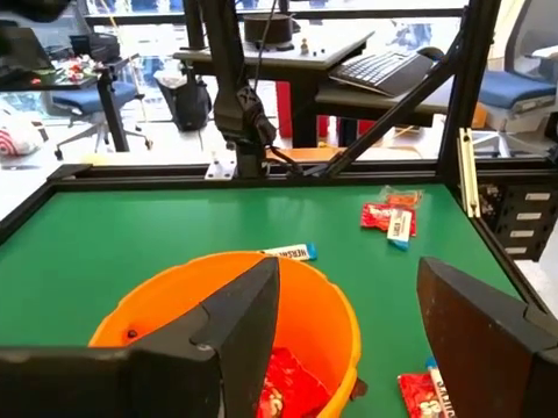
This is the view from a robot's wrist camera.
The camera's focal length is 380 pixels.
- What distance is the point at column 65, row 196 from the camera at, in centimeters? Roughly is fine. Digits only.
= 70
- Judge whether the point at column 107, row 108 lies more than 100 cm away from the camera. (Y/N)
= Y.
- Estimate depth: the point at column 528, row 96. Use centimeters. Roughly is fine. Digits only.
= 220
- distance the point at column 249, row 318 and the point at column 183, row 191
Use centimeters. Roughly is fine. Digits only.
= 64
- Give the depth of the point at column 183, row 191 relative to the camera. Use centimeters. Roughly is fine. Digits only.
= 69
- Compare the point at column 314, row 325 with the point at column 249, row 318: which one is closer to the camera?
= point at column 249, row 318
